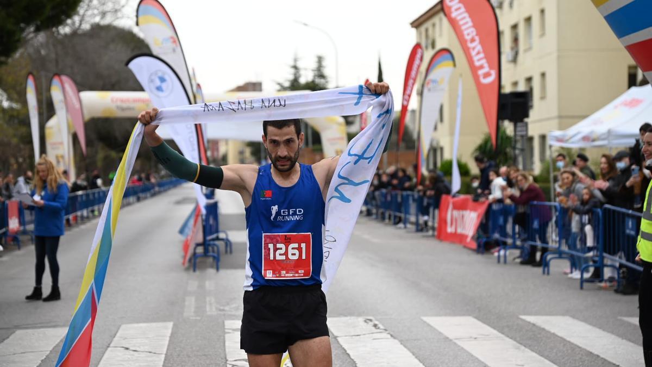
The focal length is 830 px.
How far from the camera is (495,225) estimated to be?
52.5ft

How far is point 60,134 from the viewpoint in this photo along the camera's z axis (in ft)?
94.4

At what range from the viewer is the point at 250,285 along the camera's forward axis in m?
4.18

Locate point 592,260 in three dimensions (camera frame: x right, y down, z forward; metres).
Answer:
(3.84, 1.11, 11.88)

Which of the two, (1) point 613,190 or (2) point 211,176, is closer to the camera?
(2) point 211,176

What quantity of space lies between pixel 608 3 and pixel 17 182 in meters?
22.2

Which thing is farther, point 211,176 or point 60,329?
point 60,329

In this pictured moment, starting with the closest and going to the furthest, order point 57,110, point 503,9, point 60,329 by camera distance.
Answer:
point 60,329
point 57,110
point 503,9

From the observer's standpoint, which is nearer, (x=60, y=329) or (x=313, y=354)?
(x=313, y=354)

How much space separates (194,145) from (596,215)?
20.7 ft

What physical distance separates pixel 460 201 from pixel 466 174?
2889cm

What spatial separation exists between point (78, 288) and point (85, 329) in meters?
7.40

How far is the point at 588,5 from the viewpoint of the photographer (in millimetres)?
39031

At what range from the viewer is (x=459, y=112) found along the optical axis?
20.0 metres

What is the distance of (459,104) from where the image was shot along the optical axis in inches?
783

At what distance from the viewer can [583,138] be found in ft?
53.9

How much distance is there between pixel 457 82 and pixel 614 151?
24.3m

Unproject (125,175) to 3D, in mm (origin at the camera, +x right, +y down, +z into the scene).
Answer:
(-1180, -48, 4852)

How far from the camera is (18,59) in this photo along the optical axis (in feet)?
140

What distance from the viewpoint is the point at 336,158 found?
15.0 ft

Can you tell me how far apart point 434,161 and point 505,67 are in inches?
627

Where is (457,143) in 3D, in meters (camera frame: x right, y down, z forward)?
(3.12, -0.95, 19.59)

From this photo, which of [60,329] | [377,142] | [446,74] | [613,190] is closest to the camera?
[377,142]
